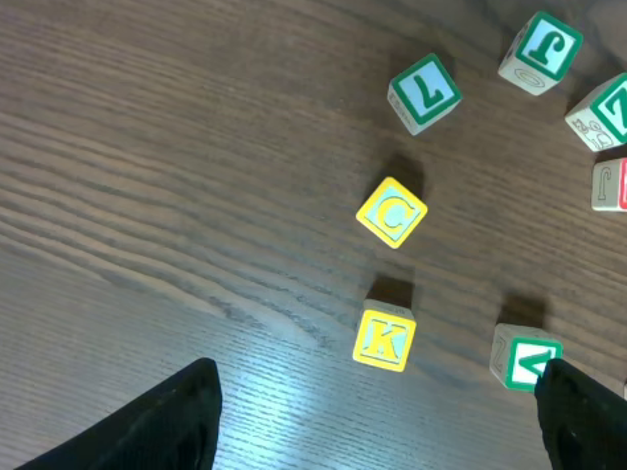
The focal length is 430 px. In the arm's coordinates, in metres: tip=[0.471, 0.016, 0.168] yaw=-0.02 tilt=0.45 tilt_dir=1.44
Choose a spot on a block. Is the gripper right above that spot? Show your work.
Block: at (548, 41)
Spot straight below the gripper: (359, 283)
Gap right in the picture ≈ 0.103 m
Gap up in the picture ≈ 0.140 m
Picture right, in the arm's axes = (cos(yaw), sin(yaw)) = (cos(-0.02), sin(-0.02)) = (1.000, -0.020)
Picture up, in the arm's axes = (-sin(yaw), cos(yaw)) = (0.020, 1.000)
Move = gap right × picture right + gap up × picture up = 0.103 × (1.000, -0.020) + 0.140 × (0.020, 1.000) = (0.106, 0.138) m
Target = tip + move = (0.471, 0.016) + (0.106, 0.138) = (0.577, 0.154) m
Distance to move = √(0.106² + 0.138²) = 0.174 m
Lined up (within 0.02 m)? 0.174 ≥ 0.02, so no
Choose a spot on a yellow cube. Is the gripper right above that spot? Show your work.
Yellow cube: at (392, 212)
Spot straight below the gripper: (359, 283)
Gap right in the picture ≈ 0.017 m
Gap up in the picture ≈ 0.043 m
Picture right, in the arm's axes = (cos(yaw), sin(yaw)) = (cos(-0.02), sin(-0.02)) = (1.000, -0.020)
Picture up, in the arm's axes = (-sin(yaw), cos(yaw)) = (0.020, 1.000)
Move = gap right × picture right + gap up × picture up = 0.017 × (1.000, -0.020) + 0.043 × (0.020, 1.000) = (0.018, 0.043) m
Target = tip + move = (0.471, 0.016) + (0.018, 0.043) = (0.489, 0.059) m
Distance to move = √(0.018² + 0.043²) = 0.047 m
Lined up (within 0.02 m)? 0.047 ≥ 0.02, so no
